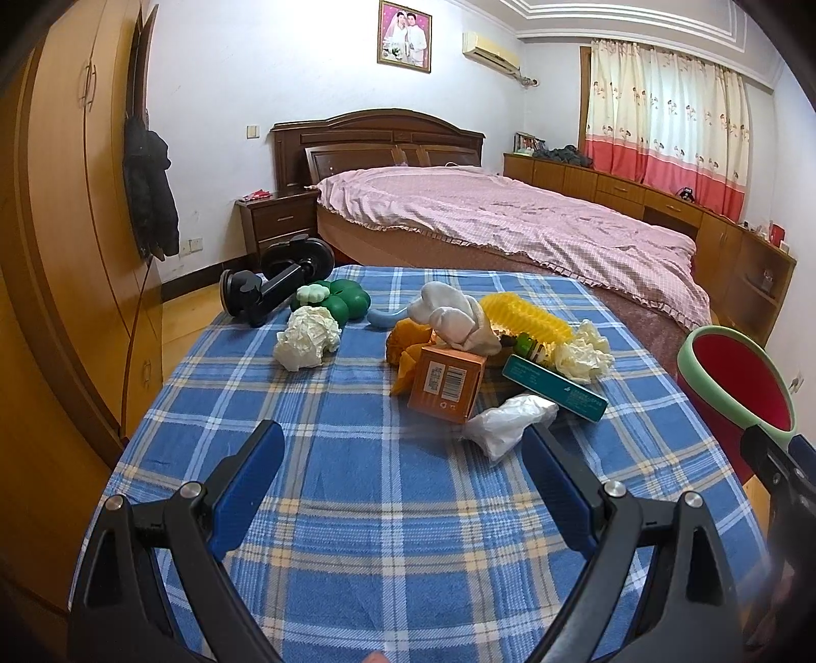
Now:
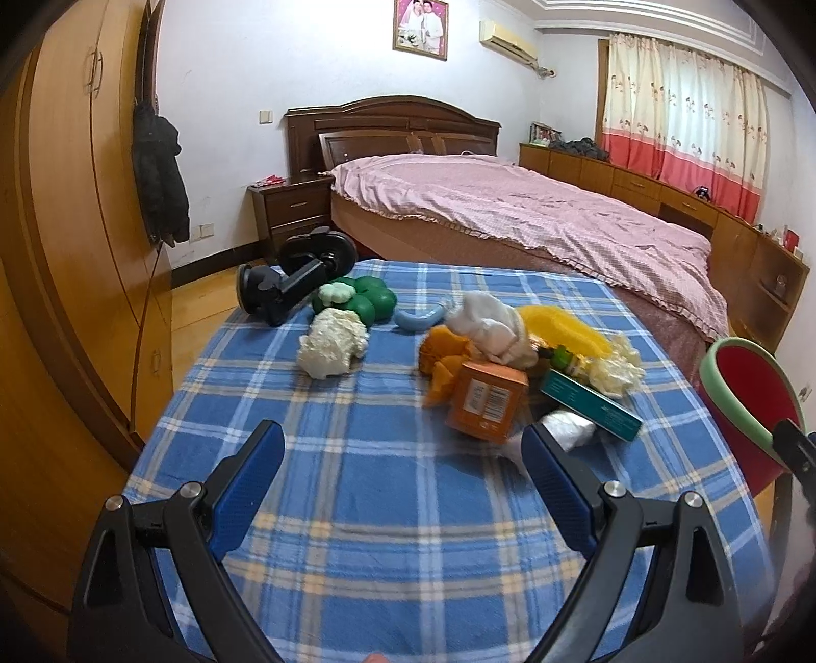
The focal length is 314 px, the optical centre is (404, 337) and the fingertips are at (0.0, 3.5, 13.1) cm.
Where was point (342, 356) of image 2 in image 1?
[314, 348]
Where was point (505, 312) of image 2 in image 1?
[465, 301]
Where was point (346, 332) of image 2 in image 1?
[318, 326]
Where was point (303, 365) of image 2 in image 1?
[279, 359]
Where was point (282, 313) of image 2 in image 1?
[262, 315]
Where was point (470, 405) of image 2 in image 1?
[429, 386]
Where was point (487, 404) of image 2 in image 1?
[445, 384]
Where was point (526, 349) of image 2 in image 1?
[487, 336]
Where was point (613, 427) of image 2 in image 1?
[577, 407]
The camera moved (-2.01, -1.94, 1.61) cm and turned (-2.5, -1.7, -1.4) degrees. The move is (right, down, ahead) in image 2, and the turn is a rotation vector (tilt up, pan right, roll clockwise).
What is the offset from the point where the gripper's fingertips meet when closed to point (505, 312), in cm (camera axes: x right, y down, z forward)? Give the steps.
Match in image 1: (465, 301)
Lens distortion: too large to triangulate
Depth by eye ≈ 22.8 cm
Right of the camera ≈ 7.7 cm
Down from the camera ≈ -1.9 cm
Offset = (right, down, depth) − fingertips = (7.7, -1.9, 22.8) − (0.0, 3.5, 13.1) = (7.7, -5.4, 9.7) cm
Between the fingers? no
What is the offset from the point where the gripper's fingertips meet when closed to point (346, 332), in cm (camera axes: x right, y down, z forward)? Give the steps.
Match in image 1: (318, 326)
Lens distortion: small
With the camera's turn undone = (318, 326) rotated by (2.5, 1.7, 1.4) degrees = (328, 310)
Shift in y = 310 − 332 = -22 px
Pixels from centre = 310 − 337 = -27 px
Depth = (focal length × move down − pixels from centre × move ahead) / shift = (314 × (-1.94) − (-27) × 1.61) / (-22) = (-609.16 − (-43.47)) / (-22) = -565.69 / (-22) = 25.7 cm
Right of the camera = (x − centre x) × depth / focal length = (346 − 404) × 25.7 / 314 = -4.7 cm
Down from the camera = (y − centre y) × depth / focal length = (332 − 337) × 25.7 / 314 = -0.4 cm
Offset = (right, down, depth) − fingertips = (-4.7, -0.4, 25.7) − (0.0, 3.5, 13.1) = (-4.7, -3.9, 12.6) cm
Between the fingers? no
